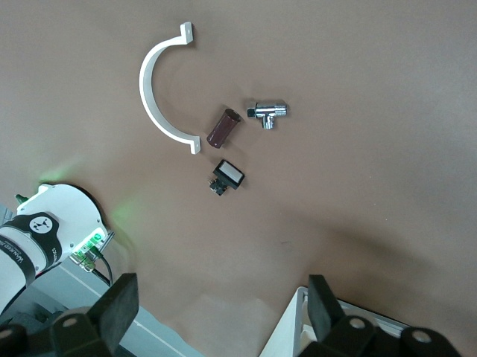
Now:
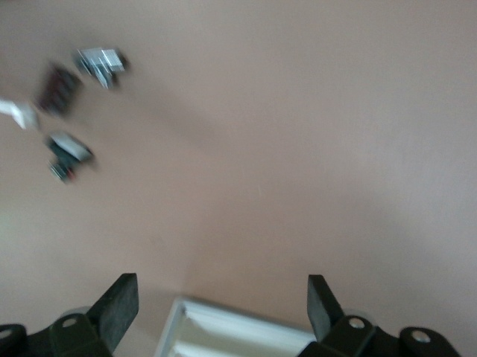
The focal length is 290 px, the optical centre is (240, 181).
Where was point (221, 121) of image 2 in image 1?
[364, 161]
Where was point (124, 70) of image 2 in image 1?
[282, 114]
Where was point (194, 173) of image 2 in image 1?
[330, 198]
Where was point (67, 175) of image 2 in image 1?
[222, 190]
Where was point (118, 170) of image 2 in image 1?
[264, 189]
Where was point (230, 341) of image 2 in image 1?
hidden
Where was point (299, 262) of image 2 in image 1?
[409, 273]
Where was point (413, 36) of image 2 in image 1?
out of view
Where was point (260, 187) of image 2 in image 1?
[388, 214]
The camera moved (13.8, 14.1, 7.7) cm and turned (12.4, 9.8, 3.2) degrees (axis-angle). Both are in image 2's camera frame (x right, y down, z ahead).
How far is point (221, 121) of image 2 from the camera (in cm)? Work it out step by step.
Same point in image 1: (364, 161)
Lens distortion: small
Corrected for the turn = (364, 161) rotated by (-12.4, -9.8, -3.2) degrees = (310, 218)
Shift in y = 218 - 121 = 97 px
Pixels from centre = 218 - 181 = 37 px
Depth = (focal length · move down - pixels from centre · move ahead) / shift = (290 · 14.1 - 37 · 7.7) / 97 = (4089 - 284.9) / 97 = 3804.1 / 97 = 39.2 cm
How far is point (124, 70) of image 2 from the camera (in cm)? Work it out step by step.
Same point in image 1: (282, 114)
Lens distortion: small
Corrected for the turn = (282, 114) rotated by (-12.4, -9.8, -3.2) degrees = (230, 178)
Shift in y = 178 - 70 = 108 px
Pixels from centre = 178 - 181 = -3 px
Depth = (focal length · move down - pixels from centre · move ahead) / shift = (290 · 14.1 - (-3) · 7.7) / 108 = (4089 - (-23.1)) / 108 = 4112.1 / 108 = 38.1 cm
